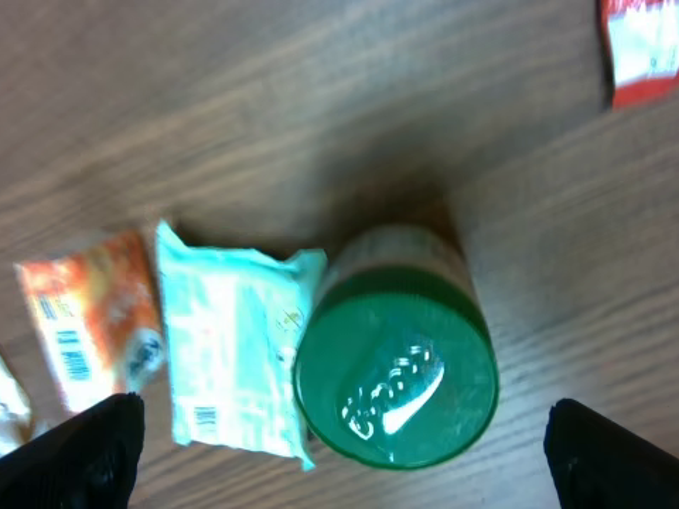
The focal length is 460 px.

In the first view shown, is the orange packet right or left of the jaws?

Left.

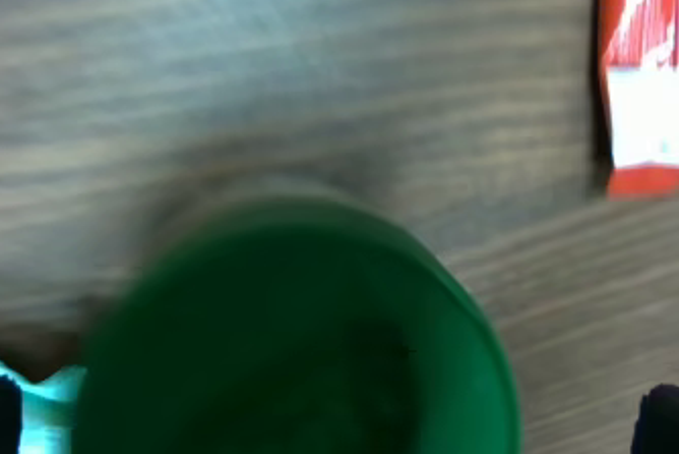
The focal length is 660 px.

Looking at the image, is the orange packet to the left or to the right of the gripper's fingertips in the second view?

Right.

